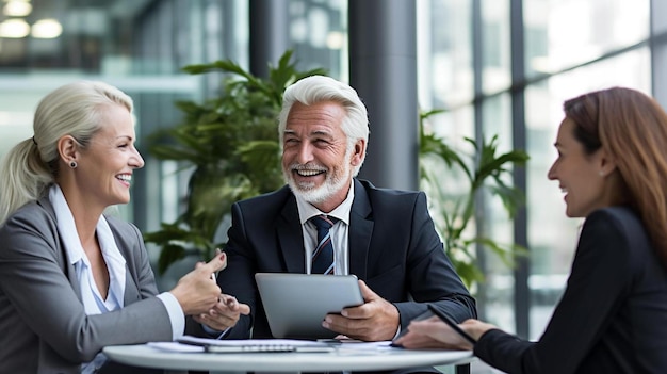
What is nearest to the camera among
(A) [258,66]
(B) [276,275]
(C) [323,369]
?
(C) [323,369]

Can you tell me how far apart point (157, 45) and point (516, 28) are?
3.44 meters

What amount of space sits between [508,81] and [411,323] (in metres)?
6.66

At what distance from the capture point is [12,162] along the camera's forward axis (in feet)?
8.48

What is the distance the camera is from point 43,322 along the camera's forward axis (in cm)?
227

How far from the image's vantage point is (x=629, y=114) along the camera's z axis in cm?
212

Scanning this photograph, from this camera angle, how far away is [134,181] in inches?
365

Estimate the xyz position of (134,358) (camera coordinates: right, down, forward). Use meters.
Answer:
(-0.41, 0.35, 2.02)

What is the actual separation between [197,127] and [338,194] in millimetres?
3413

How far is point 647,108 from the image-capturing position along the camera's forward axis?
2137 mm

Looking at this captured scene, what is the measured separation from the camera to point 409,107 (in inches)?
207

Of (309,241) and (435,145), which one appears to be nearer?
(309,241)

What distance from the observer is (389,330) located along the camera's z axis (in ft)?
8.27

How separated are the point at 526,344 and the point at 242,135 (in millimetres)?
4172

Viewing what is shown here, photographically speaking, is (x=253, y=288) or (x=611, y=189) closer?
(x=611, y=189)

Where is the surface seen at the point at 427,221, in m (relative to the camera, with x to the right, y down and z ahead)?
(0.29, 0.11, 3.05)

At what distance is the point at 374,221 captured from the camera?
118 inches

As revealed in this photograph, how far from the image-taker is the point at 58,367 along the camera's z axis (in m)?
2.35

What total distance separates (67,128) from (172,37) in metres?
7.27

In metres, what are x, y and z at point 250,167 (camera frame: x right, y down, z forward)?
(-0.50, -0.12, 5.96)

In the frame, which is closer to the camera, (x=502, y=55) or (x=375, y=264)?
(x=375, y=264)

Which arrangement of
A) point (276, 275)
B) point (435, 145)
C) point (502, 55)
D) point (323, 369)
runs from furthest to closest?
point (502, 55) → point (435, 145) → point (276, 275) → point (323, 369)

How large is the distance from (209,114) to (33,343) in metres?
4.14
